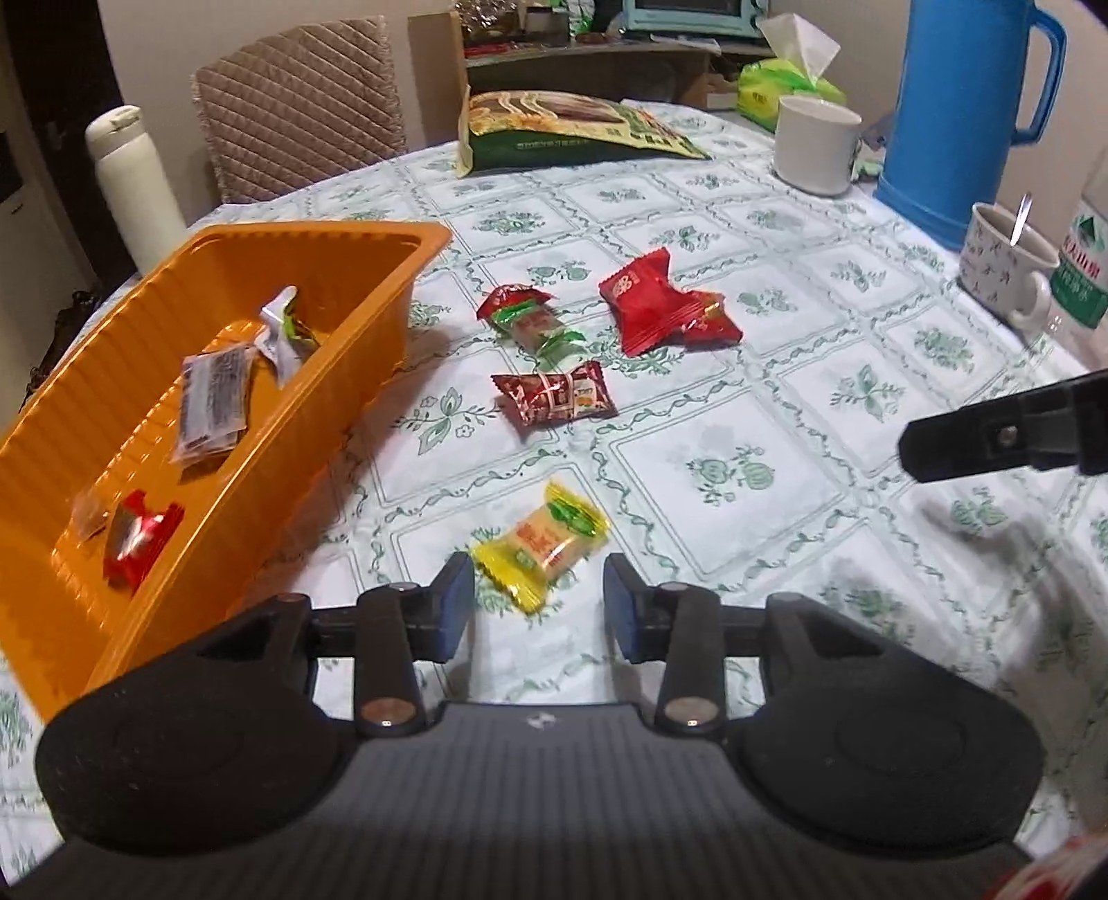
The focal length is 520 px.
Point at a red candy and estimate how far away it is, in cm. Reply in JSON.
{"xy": [544, 398], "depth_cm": 22.6}
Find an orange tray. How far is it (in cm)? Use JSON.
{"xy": [102, 420], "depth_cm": 23.2}
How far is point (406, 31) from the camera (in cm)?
94.8
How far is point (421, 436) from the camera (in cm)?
23.6
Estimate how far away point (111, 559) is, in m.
0.164
